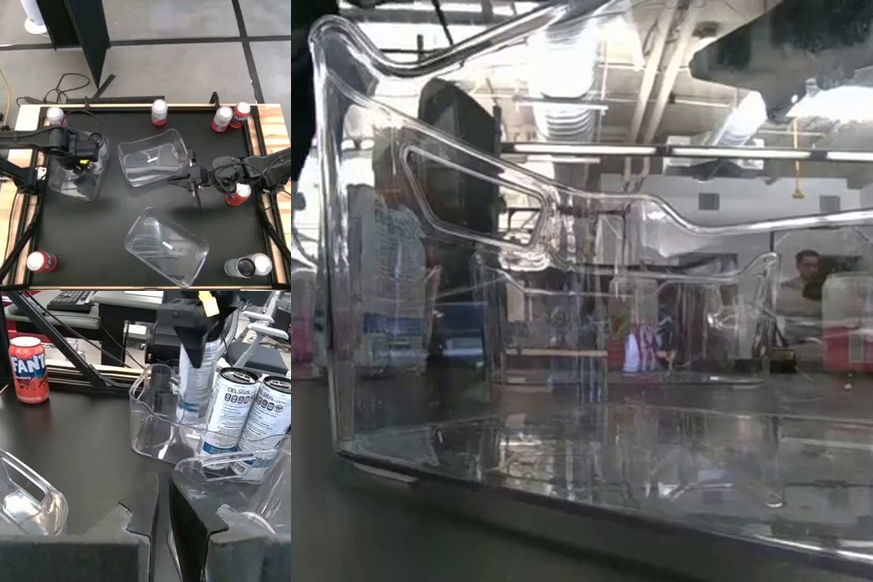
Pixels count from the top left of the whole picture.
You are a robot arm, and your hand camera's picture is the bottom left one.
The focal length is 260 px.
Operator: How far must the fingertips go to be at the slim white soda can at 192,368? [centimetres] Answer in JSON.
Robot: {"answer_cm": 31.8}
